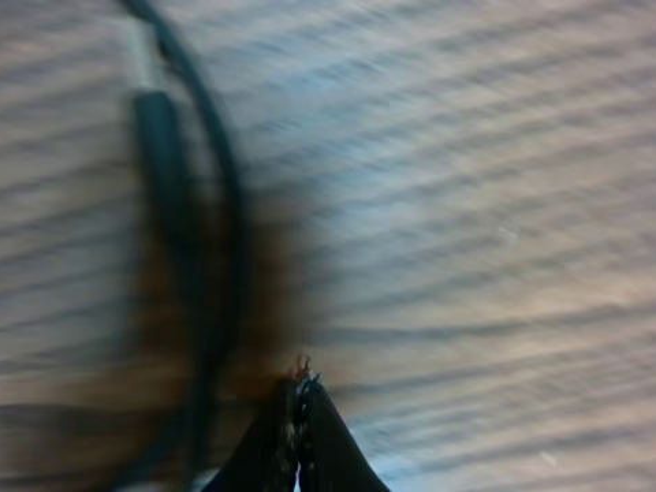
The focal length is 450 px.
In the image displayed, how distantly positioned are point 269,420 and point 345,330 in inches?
1.22

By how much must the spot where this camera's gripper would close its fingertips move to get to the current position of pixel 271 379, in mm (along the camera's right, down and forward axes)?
(-6, -5, 2)

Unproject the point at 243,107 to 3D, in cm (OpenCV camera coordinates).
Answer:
(-1.8, -2.9, 9.2)

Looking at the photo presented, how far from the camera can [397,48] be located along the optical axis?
96 millimetres

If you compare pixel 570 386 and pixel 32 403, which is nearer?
pixel 32 403

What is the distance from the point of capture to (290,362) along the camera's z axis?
9.7 centimetres

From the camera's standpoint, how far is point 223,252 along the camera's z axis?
93 mm

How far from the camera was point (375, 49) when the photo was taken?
96mm

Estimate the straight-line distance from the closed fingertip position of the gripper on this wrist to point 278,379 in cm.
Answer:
0.7

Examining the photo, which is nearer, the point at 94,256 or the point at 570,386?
the point at 94,256

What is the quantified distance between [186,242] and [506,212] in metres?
0.072

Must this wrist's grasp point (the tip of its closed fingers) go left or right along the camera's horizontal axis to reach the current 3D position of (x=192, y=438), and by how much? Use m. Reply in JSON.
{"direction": "left", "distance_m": 0.023}

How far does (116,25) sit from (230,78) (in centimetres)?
2.4

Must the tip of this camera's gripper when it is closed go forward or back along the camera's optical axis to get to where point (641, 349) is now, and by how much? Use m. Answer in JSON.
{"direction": "forward", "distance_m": 0.018}

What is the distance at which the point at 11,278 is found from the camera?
86 mm

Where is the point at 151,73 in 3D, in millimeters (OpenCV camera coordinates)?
(-36, -35, 88)

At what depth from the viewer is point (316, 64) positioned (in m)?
0.094

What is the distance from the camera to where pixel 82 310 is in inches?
3.48

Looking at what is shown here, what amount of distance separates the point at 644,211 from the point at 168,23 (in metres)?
0.116

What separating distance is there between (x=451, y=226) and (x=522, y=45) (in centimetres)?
4.4

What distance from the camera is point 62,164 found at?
0.086 metres

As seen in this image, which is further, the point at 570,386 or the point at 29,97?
the point at 570,386

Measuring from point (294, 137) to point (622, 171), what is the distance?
0.078 m

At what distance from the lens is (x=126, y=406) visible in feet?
0.300

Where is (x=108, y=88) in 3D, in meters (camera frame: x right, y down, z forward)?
(-0.044, -0.032, 0.086)
